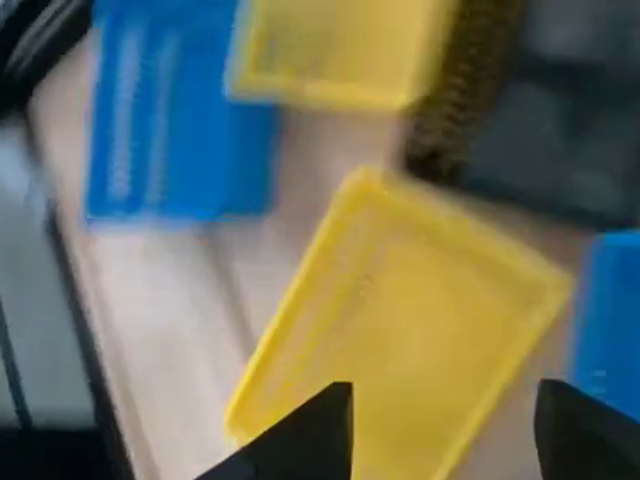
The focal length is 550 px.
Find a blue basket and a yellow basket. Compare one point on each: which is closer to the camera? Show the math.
Blue basket: pixel (180, 142), depth ≈ 38.8 cm
Yellow basket: pixel (424, 304), depth ≈ 29.8 cm
Depths: 29.8 < 38.8
Answer: yellow basket
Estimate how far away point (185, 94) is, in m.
0.39
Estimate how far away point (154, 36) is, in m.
0.39
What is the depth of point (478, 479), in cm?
27.8
